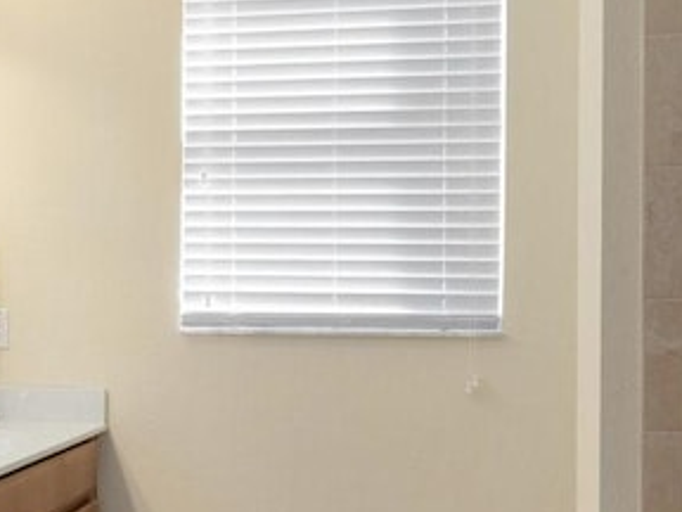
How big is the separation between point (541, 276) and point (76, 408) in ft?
4.32

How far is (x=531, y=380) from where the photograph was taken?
2.21 meters

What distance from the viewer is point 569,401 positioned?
86.8 inches

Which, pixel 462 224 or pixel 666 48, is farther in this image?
pixel 462 224

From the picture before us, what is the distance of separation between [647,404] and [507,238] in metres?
0.92

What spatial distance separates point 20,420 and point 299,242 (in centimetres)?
95

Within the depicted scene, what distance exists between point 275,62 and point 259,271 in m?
0.58

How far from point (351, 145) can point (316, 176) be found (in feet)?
0.41

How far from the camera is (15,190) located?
2295 mm

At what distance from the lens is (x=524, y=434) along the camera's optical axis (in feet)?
7.27

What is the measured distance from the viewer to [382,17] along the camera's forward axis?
89.0 inches

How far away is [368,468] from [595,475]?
3.13 feet

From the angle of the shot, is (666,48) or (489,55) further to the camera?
(489,55)

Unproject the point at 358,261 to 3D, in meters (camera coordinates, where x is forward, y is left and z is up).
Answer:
(2.25, -0.04, -0.02)

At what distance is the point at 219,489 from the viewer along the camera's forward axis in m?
2.24

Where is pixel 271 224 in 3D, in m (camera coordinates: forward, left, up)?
(2.26, 0.20, 0.09)

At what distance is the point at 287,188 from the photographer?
2.26 meters

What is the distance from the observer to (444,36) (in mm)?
2251

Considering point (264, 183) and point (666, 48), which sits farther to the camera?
point (264, 183)

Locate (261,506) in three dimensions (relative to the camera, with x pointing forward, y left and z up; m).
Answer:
(2.23, 0.22, -0.69)

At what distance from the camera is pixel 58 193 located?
2.29 metres
